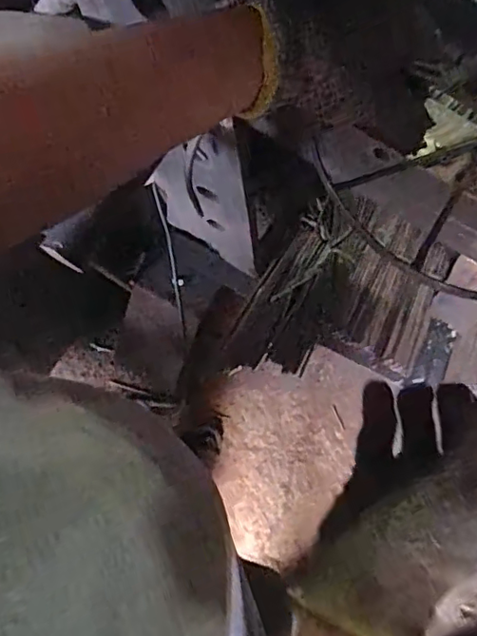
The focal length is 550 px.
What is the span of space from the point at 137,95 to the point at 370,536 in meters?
0.238

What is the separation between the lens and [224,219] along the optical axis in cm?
69.7

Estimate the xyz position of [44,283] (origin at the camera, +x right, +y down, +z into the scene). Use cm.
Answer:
(-37.9, -7.2, 113.3)

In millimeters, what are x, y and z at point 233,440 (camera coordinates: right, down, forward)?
(-7, 276, 1299)

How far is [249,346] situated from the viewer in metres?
0.924

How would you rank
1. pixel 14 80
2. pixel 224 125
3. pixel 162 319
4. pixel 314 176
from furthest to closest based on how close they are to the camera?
pixel 162 319 > pixel 314 176 > pixel 224 125 > pixel 14 80

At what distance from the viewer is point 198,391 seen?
4.378ft

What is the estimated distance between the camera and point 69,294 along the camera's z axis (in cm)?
115.2

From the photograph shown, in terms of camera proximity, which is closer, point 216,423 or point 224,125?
point 224,125

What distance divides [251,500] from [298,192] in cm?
73.0

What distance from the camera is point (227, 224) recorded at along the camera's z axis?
2.342 feet

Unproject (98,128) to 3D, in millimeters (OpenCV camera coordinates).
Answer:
(-68, -93, 273)

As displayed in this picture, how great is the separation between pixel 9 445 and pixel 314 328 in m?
0.676

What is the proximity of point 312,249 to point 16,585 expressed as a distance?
0.753m

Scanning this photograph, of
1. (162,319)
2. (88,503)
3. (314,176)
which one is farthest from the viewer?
(162,319)

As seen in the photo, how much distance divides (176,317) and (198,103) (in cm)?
89.6

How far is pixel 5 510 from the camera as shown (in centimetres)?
23.8

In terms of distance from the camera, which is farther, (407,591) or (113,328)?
(113,328)

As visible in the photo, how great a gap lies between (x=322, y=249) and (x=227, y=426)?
1.847 feet

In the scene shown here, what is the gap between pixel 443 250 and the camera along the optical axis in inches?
33.96

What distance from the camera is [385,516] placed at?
0.866 ft

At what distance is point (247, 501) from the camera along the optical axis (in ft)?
4.112

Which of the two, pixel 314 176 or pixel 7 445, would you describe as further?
pixel 314 176
